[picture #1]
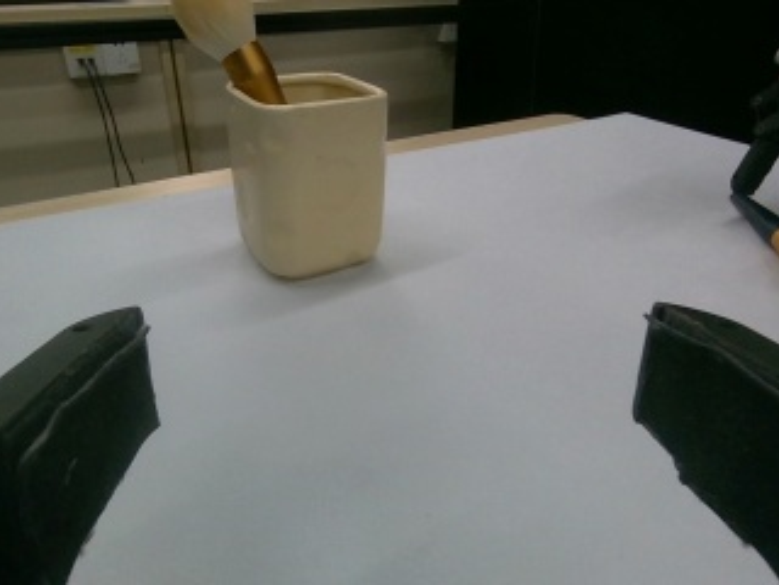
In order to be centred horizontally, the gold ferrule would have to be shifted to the right.
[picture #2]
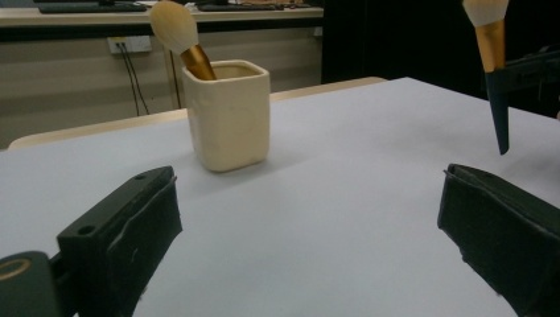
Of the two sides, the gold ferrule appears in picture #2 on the right.
